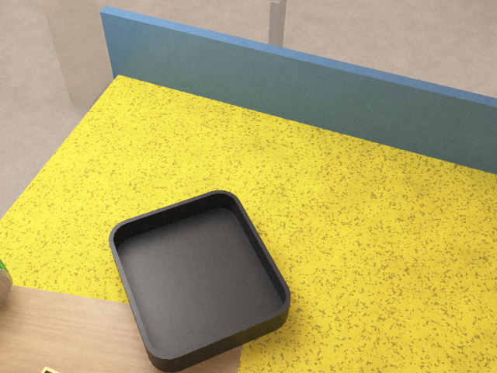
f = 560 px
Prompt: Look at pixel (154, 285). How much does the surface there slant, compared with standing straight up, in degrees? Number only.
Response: 90

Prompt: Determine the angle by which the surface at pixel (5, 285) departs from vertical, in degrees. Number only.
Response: 0

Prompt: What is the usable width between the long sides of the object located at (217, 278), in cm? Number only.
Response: 17.3

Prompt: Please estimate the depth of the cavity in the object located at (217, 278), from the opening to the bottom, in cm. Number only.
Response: 3.4

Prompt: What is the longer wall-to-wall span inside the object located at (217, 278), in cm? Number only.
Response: 19.8

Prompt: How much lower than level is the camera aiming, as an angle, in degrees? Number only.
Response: 50

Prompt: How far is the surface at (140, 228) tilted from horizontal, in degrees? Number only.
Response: 89

